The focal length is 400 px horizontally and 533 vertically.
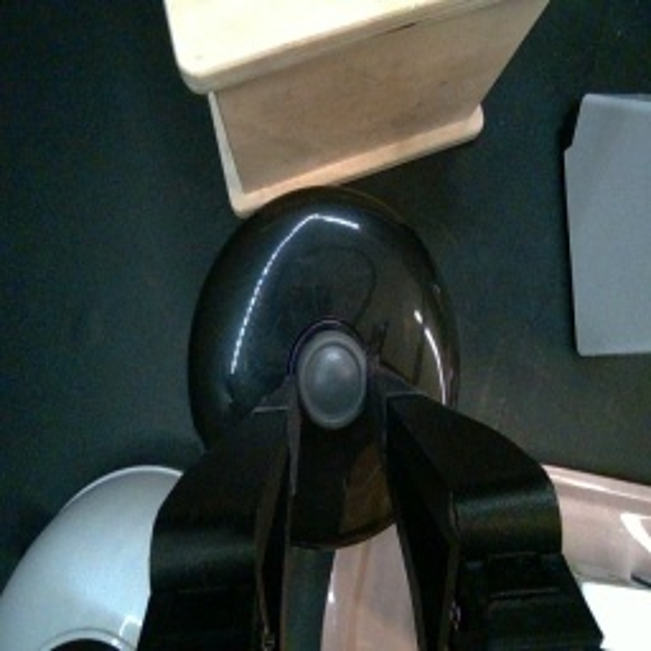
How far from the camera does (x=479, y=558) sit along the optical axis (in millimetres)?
71

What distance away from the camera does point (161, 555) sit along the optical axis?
70 millimetres

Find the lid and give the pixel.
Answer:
(326,316)

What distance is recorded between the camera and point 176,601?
0.227ft
